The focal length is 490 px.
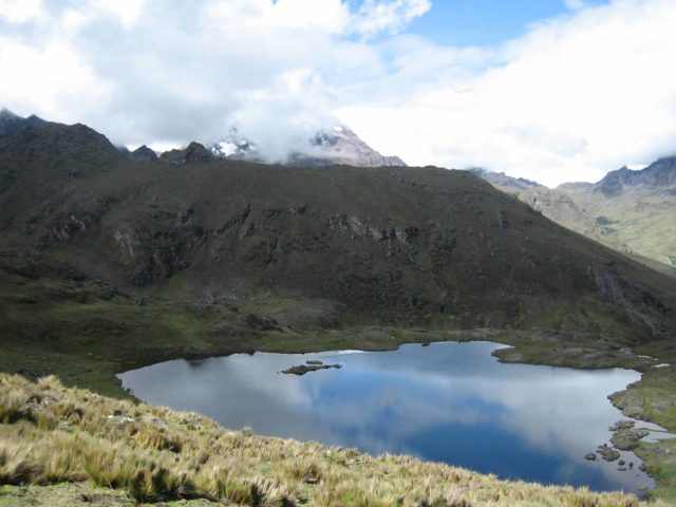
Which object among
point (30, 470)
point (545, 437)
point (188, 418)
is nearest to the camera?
point (30, 470)

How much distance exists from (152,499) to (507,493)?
1375cm

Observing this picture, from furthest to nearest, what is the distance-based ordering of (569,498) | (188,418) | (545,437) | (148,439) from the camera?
(545,437) → (188,418) → (569,498) → (148,439)

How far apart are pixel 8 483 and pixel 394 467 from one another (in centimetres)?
1480

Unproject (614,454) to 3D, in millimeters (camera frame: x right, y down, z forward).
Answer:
(38949, 28374, 68562)

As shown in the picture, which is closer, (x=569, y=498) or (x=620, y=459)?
(x=569, y=498)

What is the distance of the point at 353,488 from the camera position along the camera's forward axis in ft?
37.0

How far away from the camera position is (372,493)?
10.8 m

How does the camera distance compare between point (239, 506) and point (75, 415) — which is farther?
point (75, 415)

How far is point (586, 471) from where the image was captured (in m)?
62.9

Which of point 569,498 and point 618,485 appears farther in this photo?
point 618,485

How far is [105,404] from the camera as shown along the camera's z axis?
19.1 m

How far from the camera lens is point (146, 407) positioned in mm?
22375

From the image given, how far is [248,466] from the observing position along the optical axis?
1402cm

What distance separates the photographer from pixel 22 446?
346 inches

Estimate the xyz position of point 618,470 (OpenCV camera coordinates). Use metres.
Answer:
(37.06, 28.68, 64.25)

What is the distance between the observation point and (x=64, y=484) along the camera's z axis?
8320 mm

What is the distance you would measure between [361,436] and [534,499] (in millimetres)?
56479

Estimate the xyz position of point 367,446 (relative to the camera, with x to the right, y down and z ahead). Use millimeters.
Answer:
(3917, 25993, 65562)

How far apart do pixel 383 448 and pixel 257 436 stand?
47016 millimetres

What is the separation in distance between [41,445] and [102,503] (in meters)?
2.61

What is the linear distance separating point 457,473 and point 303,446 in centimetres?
658

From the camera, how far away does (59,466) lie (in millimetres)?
8648
